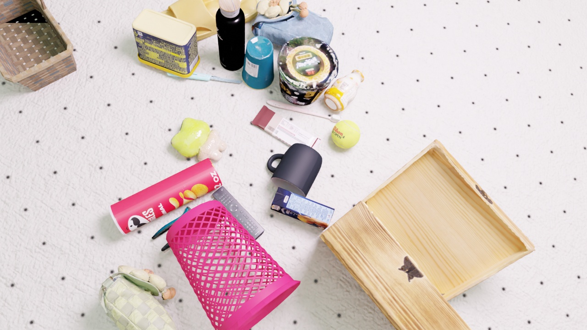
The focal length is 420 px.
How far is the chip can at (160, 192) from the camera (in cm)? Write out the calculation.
Opposite edges: (114, 222), (216, 171)
Actual size parallel to the image plane ≈ 23.8 cm
Size in pixels = √((216 − 114)² + (222 − 171)²) = 114 px
Depth = focal length × actual size / size in pixels = 420 × 23.8 / 114 = 87.7 cm
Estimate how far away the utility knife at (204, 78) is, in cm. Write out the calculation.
Opposite edges: (166, 73), (242, 81)
Actual size parallel to the image plane ≈ 18.0 cm
Size in pixels = √((242 − 166)² + (81 − 73)²) = 76 px
Depth = focal length × actual size / size in pixels = 420 × 18.0 / 76 = 99.5 cm
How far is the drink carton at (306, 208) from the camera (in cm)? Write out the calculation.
Opposite edges: (273, 197), (331, 220)
Actual size parallel to the image plane ≈ 13.1 cm
Size in pixels = √((331 − 273)² + (220 − 197)²) = 62 px
Depth = focal length × actual size / size in pixels = 420 × 13.1 / 62 = 88.7 cm
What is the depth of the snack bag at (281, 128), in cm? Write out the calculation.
Opposite edges: (258, 112), (313, 146)
Actual size parallel to the image plane ≈ 15.1 cm
Size in pixels = √((313 − 258)² + (146 − 112)²) = 65 px
Depth = focal length × actual size / size in pixels = 420 × 15.1 / 65 = 97.6 cm
